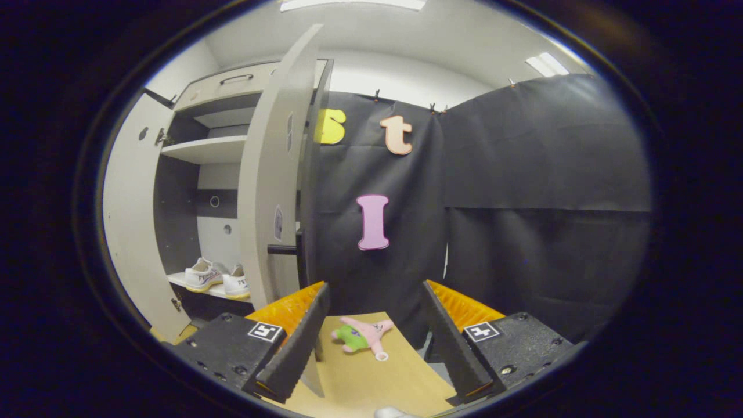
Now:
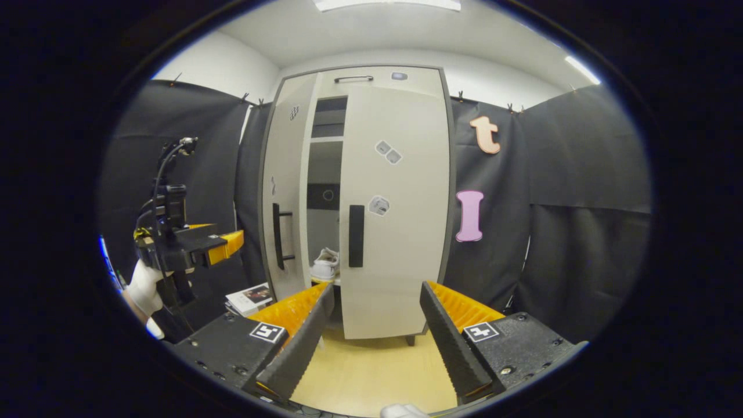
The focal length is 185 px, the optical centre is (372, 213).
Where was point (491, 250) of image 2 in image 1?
[404, 257]
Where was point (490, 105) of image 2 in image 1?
[408, 105]
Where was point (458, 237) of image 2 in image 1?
[361, 245]
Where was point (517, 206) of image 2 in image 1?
[430, 210]
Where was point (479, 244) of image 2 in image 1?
[386, 252]
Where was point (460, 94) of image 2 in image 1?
[376, 93]
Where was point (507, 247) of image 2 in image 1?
[421, 253]
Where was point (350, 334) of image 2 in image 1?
hidden
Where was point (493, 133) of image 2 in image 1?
[406, 133]
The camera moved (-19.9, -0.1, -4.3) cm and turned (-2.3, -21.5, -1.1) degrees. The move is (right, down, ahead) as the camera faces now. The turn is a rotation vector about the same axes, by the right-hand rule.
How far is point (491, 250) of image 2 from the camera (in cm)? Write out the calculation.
Same point in image 1: (404, 257)
Lens distortion: too large to triangulate
Depth ≈ 95.7 cm
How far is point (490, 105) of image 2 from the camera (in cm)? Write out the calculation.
Same point in image 1: (408, 105)
Lens distortion: too large to triangulate
Depth ≈ 85.3 cm
